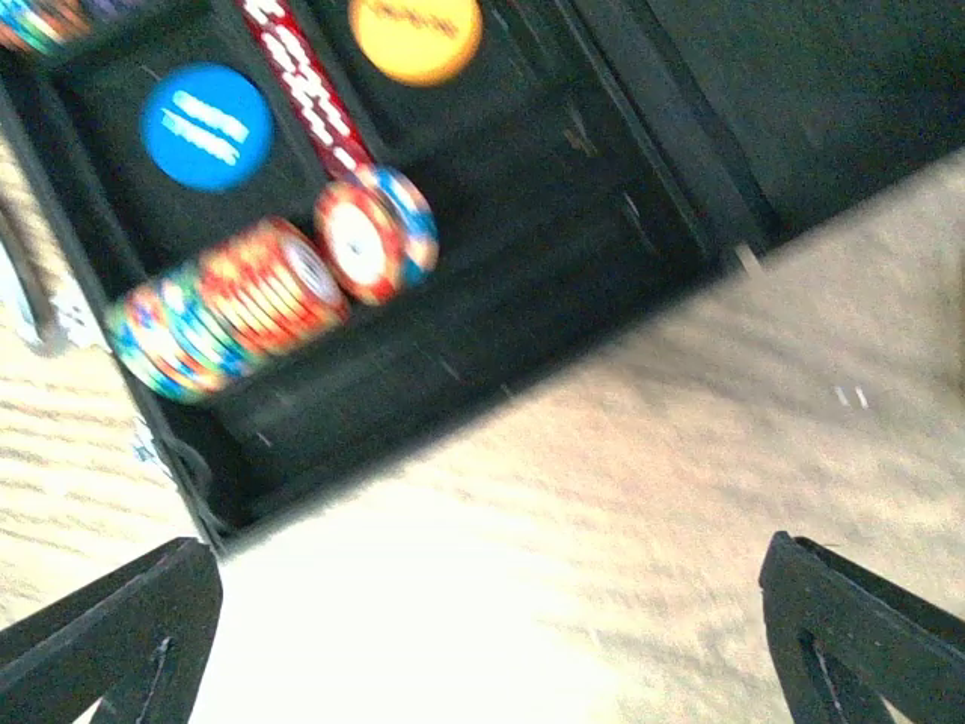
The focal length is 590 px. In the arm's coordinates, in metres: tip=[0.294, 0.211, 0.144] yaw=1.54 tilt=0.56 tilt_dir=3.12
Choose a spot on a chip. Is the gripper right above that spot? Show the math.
Chip: pixel (359, 234)
Where the gripper would land: (490, 494)
Gap right in the image ≈ -0.046 m
Gap up in the image ≈ 0.092 m
Image right, in the arm's axes = (cos(yaw), sin(yaw)) = (cos(1.54), sin(1.54)) = (0.031, 1.000)
Image up, in the arm's axes = (-sin(yaw), cos(yaw)) = (-1.000, 0.031)
Move = gap right * image right + gap up * image up = -0.046 * (0.031, 1.000) + 0.092 * (-1.000, 0.031) = (-0.093, -0.043) m
Target = tip + move = (0.294, 0.211) + (-0.093, -0.043) = (0.201, 0.168) m
Length of the move = sqrt((-0.093)^2 + (-0.043)^2) = 0.102 m
Lined up (within 0.02 m)? 0.102 >= 0.02, so no
